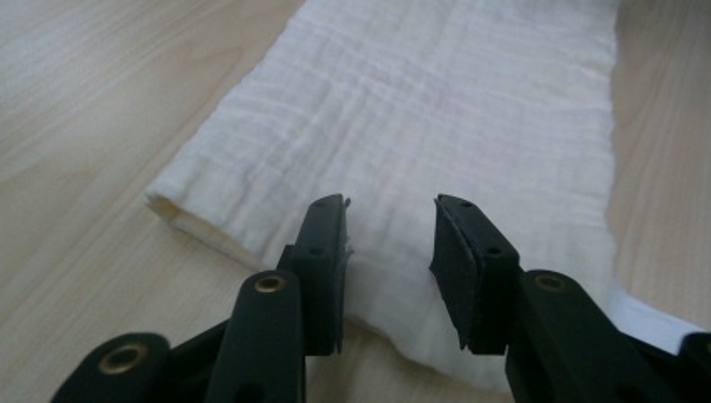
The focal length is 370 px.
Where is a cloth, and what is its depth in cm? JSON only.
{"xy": [411, 99], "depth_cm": 15.9}
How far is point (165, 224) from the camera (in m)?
0.124
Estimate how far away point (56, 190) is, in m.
0.127
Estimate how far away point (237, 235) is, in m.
0.118
